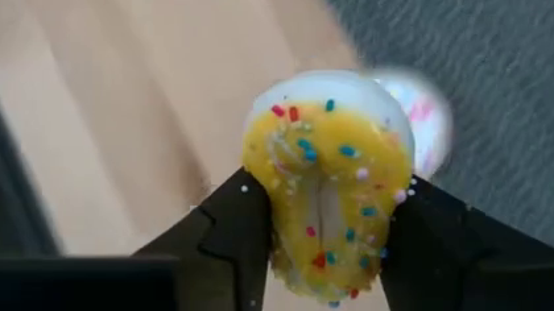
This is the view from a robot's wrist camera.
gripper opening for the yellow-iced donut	0.028m
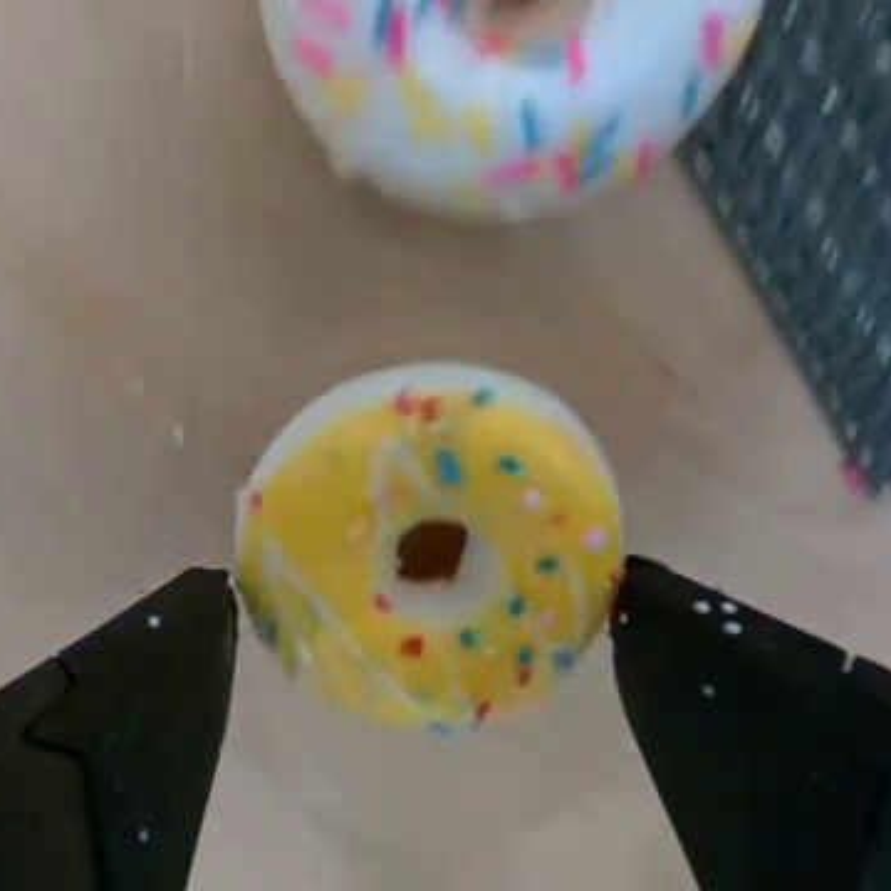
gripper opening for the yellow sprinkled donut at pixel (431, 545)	0.046m
